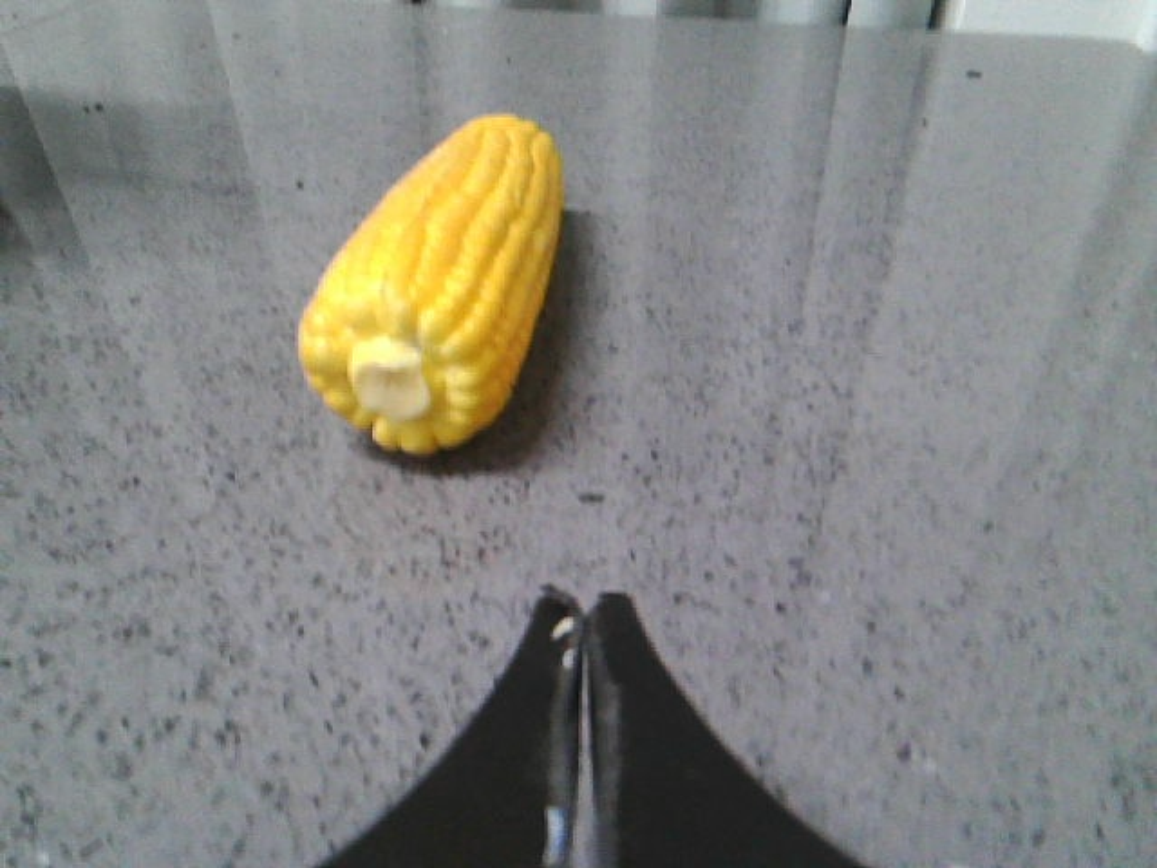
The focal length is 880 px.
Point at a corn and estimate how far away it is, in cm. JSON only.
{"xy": [416, 330], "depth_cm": 19.2}
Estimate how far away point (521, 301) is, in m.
0.220
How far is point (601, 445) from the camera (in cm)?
22.5
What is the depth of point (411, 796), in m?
0.068
